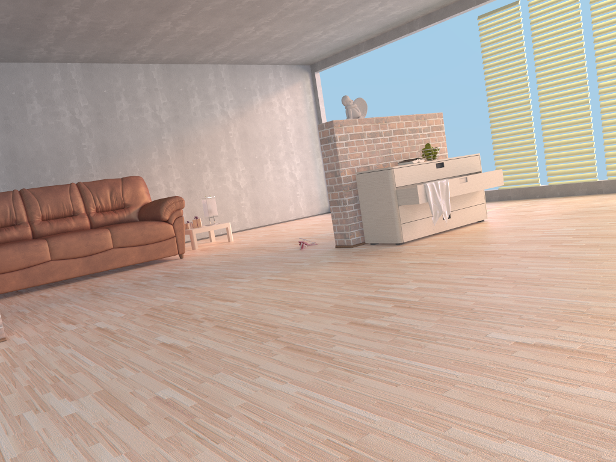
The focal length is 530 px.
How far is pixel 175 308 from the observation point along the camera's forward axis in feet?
10.0

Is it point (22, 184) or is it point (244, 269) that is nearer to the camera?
point (244, 269)

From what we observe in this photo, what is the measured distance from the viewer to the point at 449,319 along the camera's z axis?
2.05m

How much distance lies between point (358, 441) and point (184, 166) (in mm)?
6640

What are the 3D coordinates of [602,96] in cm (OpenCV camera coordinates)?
(300, -137, 544)

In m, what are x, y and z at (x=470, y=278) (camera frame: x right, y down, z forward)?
(0.82, 0.24, 2.68)

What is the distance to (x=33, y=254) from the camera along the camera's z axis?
15.4ft

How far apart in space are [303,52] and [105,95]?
2883 millimetres

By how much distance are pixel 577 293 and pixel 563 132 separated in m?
4.23

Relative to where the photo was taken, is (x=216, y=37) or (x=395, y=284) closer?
(x=395, y=284)

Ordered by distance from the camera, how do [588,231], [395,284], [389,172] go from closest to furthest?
1. [395,284]
2. [588,231]
3. [389,172]

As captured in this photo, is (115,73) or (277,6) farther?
(115,73)

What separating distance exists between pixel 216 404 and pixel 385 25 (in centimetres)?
652

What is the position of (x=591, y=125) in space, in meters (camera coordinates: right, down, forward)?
(2.95, -1.10, 5.56)

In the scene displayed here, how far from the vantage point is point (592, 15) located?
5356mm

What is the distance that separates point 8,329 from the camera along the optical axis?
10.5 feet

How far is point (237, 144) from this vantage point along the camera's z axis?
7.98m

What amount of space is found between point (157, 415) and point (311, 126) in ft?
25.0

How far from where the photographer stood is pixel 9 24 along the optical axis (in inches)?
197

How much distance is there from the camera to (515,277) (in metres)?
2.56

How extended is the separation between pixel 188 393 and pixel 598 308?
1457 mm

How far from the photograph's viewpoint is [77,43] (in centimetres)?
585

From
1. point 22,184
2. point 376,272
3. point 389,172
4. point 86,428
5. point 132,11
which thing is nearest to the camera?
point 86,428
